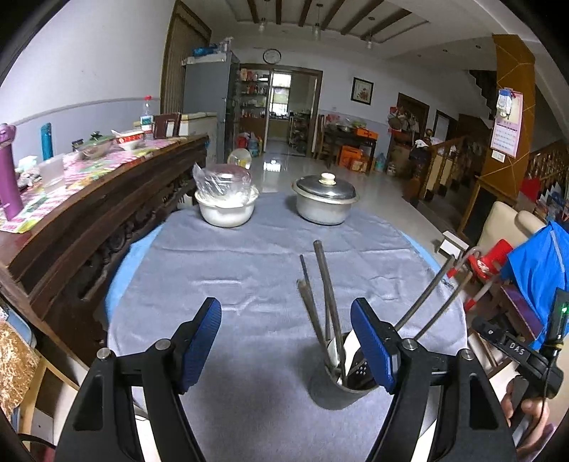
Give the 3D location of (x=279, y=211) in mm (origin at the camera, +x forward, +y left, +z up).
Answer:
(714, 16, 105)

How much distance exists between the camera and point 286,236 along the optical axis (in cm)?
59.2

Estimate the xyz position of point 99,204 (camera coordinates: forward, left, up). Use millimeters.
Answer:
(313, 368, 79)

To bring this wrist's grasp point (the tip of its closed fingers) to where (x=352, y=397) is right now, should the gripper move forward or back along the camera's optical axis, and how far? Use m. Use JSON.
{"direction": "forward", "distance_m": 0.061}

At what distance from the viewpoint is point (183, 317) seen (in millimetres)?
337

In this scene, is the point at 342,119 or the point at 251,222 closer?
the point at 251,222

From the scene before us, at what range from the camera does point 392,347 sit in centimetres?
7.3

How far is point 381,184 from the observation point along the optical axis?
11.542 ft

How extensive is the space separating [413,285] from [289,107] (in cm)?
493.2

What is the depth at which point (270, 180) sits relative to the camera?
2893 mm

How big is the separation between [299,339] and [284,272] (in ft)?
0.553

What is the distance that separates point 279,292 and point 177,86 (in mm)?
2985

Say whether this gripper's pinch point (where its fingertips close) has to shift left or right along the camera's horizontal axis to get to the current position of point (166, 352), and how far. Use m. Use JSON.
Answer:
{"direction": "left", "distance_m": 0.045}

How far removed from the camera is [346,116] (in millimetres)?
4017

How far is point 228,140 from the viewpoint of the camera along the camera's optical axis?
2928 mm

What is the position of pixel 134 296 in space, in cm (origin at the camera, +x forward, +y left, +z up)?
(34.5, 29.1, -10.4)

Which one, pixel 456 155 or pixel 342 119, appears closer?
pixel 456 155

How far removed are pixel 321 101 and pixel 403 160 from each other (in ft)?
7.308

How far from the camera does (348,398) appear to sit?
7.61 inches

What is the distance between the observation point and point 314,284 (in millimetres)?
449

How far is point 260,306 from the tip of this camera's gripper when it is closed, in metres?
0.270

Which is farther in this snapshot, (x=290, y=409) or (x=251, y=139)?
(x=251, y=139)

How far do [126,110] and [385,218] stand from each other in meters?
2.884

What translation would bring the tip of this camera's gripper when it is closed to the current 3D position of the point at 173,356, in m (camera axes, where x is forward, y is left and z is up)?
(-0.062, 0.043, -0.009)

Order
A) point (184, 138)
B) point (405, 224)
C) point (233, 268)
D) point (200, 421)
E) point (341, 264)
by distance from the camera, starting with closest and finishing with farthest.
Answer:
point (200, 421) → point (233, 268) → point (341, 264) → point (184, 138) → point (405, 224)

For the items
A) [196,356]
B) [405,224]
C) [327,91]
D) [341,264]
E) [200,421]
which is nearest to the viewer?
[196,356]

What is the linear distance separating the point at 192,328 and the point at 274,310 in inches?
12.18
